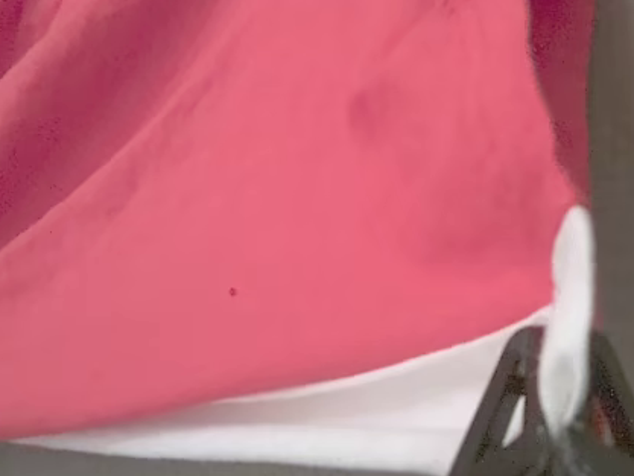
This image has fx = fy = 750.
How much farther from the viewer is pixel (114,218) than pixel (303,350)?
77 mm.
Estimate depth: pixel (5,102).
313 mm.
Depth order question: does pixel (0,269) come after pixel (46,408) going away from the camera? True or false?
True.
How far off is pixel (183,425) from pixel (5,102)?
152 mm.
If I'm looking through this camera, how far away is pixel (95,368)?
245 mm.
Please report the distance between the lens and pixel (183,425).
221 mm.
